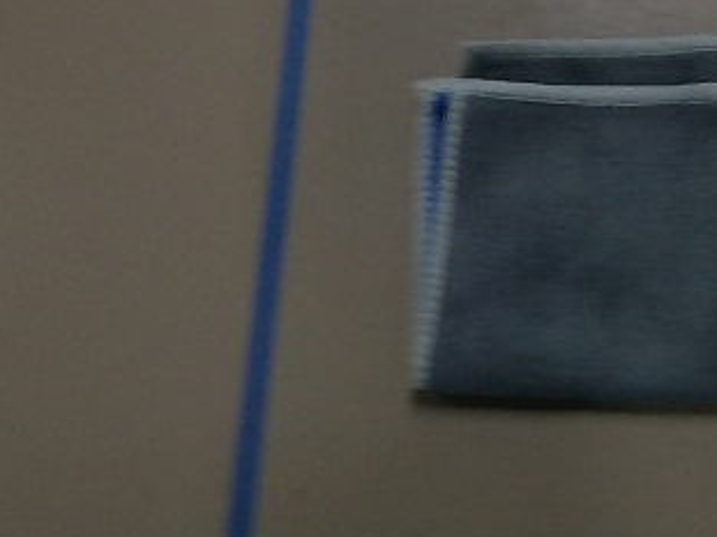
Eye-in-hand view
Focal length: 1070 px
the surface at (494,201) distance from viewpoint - 38.5 centimeters
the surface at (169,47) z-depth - 43.8 centimeters
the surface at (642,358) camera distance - 36.6 centimeters
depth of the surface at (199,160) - 42.6 centimeters
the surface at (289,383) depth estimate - 40.1 centimeters
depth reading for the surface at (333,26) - 42.5 centimeters
